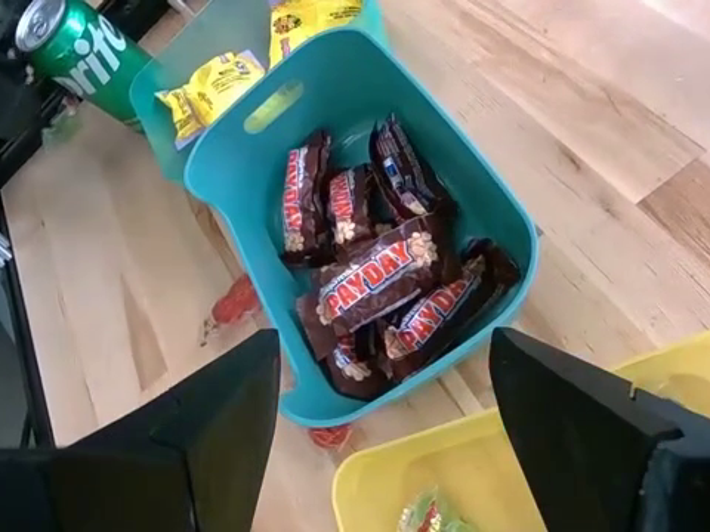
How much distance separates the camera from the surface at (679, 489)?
Roughly 0.054 m from the viewpoint.
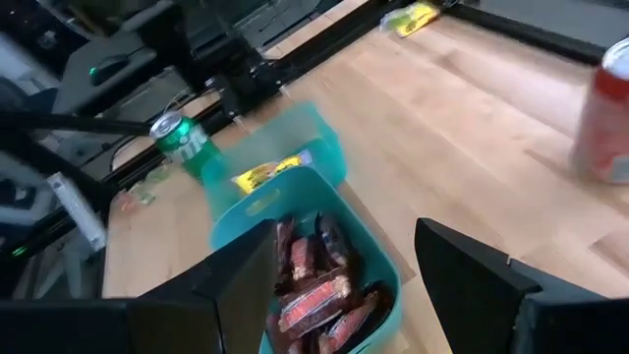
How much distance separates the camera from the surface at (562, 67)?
Roughly 0.402 m from the viewpoint.
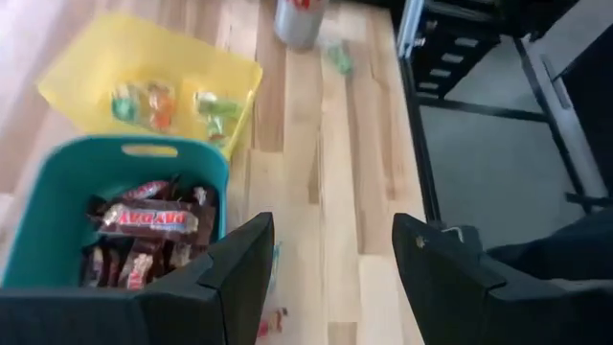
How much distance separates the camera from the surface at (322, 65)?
Roughly 0.462 m from the viewpoint.
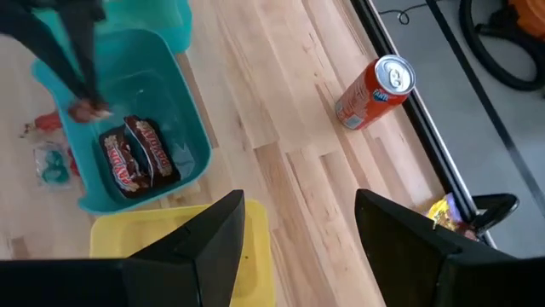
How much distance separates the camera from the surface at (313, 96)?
Roughly 0.450 m from the viewpoint.
